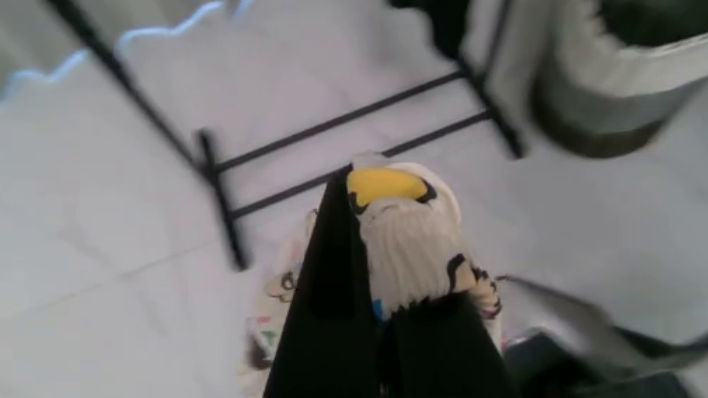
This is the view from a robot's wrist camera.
Judging by depth only, is the point at (178,25) nearer to the viewer than the point at (90,314)? (yes/no) No
what is distance of the point at (377,101) to the camera
Use centimeters. Leave out the unit. 119.4
Compute the depth of the point at (209,208) in camera coordinates. Use centimeters. Leave out the unit. 110.7
Tell me if the point at (196,114) is beyond 60 centimeters from the camera. (yes/no) Yes
Camera-to-point at (199,105) range? Use centimeters. Leave out the unit. 122.6
